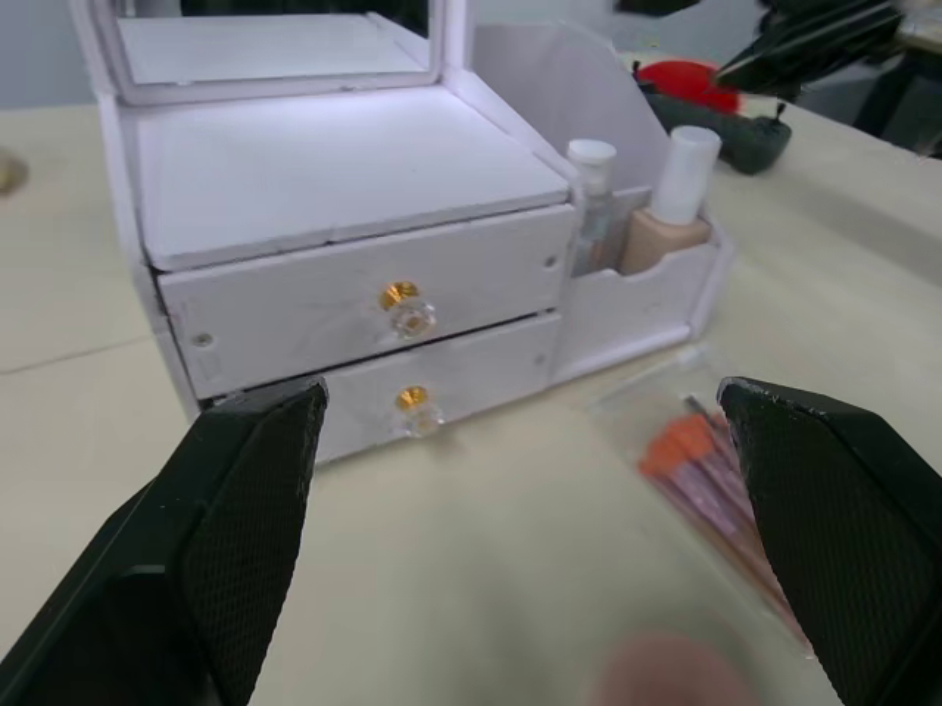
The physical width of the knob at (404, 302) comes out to 15mm.
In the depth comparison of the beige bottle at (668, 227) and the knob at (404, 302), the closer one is the knob.
